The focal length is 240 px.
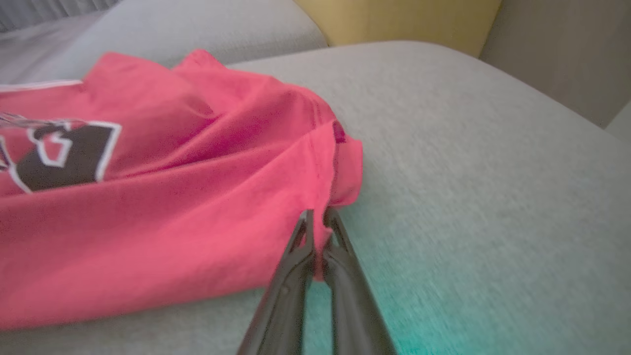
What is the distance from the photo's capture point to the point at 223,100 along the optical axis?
0.175 metres

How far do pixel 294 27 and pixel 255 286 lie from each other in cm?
52.4

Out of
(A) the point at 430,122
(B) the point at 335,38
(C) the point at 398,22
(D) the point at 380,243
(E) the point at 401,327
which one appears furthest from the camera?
(B) the point at 335,38

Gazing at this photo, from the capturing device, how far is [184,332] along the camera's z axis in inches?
3.78

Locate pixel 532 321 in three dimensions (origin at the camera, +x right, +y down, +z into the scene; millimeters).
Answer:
(89, 51, 97)

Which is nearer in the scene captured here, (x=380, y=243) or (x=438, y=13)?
(x=380, y=243)

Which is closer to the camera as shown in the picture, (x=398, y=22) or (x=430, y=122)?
(x=430, y=122)

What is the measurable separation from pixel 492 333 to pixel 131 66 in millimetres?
304

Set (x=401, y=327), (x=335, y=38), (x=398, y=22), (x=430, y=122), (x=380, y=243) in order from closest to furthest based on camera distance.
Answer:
(x=401, y=327) → (x=380, y=243) → (x=430, y=122) → (x=398, y=22) → (x=335, y=38)

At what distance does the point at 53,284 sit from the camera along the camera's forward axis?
0.094 m

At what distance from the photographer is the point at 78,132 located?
0.383 feet

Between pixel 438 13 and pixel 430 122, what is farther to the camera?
pixel 438 13

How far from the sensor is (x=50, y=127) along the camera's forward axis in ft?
0.390

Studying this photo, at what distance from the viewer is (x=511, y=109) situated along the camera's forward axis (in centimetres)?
19.6

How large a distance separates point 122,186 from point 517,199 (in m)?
0.205

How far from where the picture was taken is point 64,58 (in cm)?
42.4

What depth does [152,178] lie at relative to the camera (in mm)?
118

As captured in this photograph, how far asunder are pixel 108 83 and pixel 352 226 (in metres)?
0.238

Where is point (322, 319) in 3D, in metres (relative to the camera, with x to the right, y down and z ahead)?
(0.003, 0.049, 0.098)

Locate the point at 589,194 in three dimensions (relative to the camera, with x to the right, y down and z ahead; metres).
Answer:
(0.163, -0.002, 0.137)

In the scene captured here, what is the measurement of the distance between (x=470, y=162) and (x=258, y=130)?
0.134m

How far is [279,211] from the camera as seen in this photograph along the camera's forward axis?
10.9 cm

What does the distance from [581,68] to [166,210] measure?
2.012 ft
